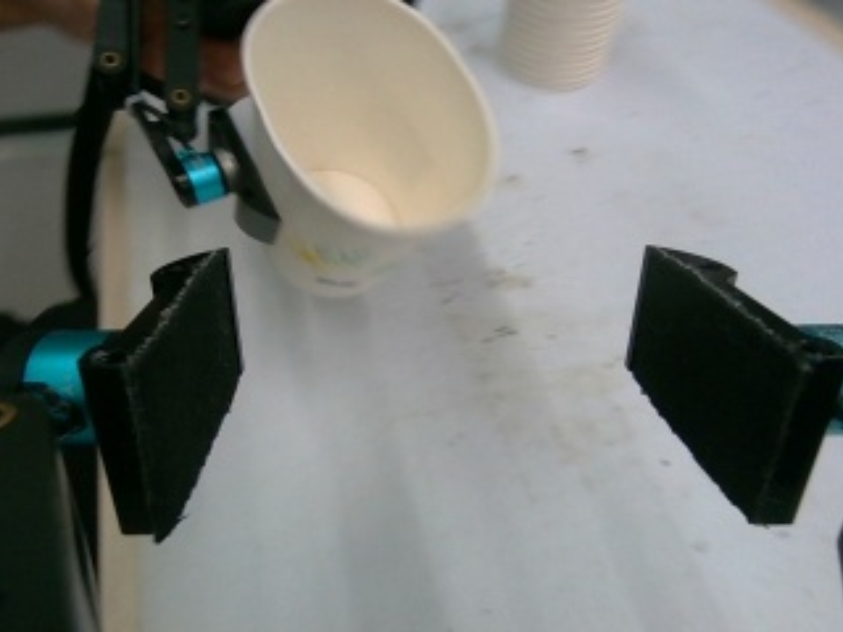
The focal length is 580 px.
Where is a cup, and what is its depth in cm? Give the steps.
Location: (559, 32)
Opposite edges: (501, 44), (609, 44)
Apparent size = 609 - 501 = 108 px
Physical size ≈ 6.8 cm
Distance = focal length × physical size / apparent size = 580 × 6.8 / 108 = 36.5 cm
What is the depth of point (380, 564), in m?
0.20
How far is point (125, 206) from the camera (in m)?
0.31
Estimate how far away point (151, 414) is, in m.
0.07
